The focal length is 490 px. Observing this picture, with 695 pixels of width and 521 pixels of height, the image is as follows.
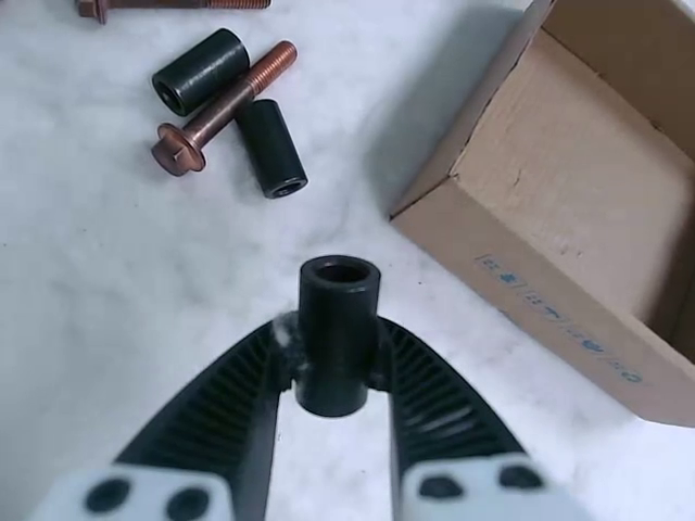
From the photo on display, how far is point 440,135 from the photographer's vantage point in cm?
21.9

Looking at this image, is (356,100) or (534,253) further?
(356,100)

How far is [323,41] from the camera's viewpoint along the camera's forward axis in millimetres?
214

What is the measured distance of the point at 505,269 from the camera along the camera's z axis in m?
0.177

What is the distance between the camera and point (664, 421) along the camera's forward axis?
0.663ft

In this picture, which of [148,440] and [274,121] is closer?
[148,440]

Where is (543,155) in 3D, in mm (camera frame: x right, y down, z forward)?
(86, -49, 229)

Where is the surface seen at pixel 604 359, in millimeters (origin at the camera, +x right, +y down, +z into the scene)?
(94, 38, 187)

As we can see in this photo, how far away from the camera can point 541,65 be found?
24.2 cm

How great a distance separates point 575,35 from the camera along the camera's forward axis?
9.50 inches

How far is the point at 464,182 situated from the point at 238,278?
0.086m

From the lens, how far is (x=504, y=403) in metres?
0.196

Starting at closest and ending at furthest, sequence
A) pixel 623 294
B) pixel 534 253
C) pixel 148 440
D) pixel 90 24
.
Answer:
1. pixel 148 440
2. pixel 534 253
3. pixel 90 24
4. pixel 623 294

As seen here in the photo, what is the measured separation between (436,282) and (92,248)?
0.417 feet

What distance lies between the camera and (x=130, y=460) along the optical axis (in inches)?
3.20

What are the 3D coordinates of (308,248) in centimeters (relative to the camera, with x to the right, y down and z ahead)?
(-1.9, -0.5, 18.9)

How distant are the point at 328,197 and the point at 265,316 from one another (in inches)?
2.13

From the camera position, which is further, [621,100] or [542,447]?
[621,100]

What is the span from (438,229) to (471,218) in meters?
0.020

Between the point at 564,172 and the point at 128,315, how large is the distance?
0.195 meters

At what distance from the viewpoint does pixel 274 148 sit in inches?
7.06

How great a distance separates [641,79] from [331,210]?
0.170 metres

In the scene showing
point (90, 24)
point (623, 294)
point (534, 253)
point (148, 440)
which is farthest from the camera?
point (623, 294)
